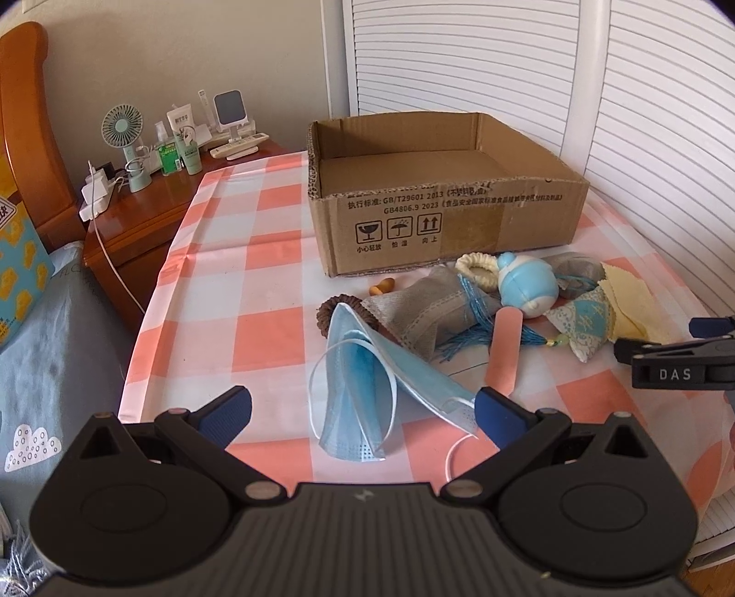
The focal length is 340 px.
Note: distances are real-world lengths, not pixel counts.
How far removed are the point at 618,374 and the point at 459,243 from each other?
16.7 centimetres

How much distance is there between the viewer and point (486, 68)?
0.51m

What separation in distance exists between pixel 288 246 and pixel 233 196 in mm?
155

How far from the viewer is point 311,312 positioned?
10.31 inches

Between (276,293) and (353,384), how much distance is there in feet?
0.46

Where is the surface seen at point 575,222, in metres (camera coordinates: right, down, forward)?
(0.201, -0.080, 0.275)

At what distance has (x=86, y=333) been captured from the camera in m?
0.42

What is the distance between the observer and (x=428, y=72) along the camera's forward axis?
0.64 metres

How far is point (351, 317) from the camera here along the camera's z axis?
0.18 m

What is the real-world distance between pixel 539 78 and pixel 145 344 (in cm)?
66.9

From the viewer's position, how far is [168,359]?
0.23 meters

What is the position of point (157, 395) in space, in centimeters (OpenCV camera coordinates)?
(-14.8, 6.4, 20.9)

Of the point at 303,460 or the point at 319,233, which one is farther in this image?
the point at 319,233

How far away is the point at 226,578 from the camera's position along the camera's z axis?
0.113 feet

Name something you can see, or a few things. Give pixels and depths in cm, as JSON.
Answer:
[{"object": "blue face mask", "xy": [367, 381], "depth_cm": 17.1}, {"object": "open cardboard box", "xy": [440, 215], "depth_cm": 25.2}, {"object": "small fan", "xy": [123, 137], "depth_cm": 53.9}, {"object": "blue round toy", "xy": [528, 285], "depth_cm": 21.7}, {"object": "patterned sachet", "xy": [584, 321], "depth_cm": 21.3}, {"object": "pink strip", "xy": [505, 348], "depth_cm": 21.3}]

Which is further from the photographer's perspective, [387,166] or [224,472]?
[387,166]

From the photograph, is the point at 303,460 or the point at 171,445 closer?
the point at 171,445

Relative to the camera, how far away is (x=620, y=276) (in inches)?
8.84
